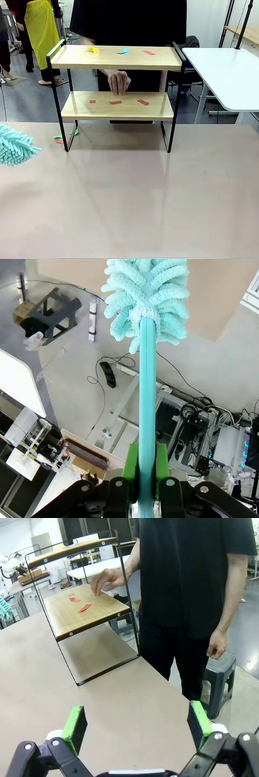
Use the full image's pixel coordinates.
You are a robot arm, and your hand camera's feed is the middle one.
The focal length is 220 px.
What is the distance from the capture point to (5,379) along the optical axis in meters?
1.44

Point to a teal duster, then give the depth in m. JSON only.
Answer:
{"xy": [147, 337], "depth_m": 0.130}

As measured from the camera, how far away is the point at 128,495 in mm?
93

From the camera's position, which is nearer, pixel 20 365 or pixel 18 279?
pixel 20 365

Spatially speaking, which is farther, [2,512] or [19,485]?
[19,485]

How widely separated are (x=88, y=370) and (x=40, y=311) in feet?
3.04

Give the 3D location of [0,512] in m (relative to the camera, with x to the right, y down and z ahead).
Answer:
(-3.806, 3.498, 4.766)

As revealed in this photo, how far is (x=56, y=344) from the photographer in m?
2.42

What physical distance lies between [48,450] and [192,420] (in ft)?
12.58

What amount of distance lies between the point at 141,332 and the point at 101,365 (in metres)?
2.16

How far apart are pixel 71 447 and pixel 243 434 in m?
1.58

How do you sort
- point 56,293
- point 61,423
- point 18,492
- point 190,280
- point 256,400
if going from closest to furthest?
point 190,280
point 256,400
point 56,293
point 61,423
point 18,492

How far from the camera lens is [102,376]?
2.44m

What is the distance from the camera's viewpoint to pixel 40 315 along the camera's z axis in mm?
1609

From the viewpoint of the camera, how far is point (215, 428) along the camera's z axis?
1900 millimetres

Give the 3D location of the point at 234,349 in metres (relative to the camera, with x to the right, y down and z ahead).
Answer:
(0.760, -0.289, 1.450)

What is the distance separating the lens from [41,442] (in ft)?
15.21

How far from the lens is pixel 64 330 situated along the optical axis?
193.7 cm
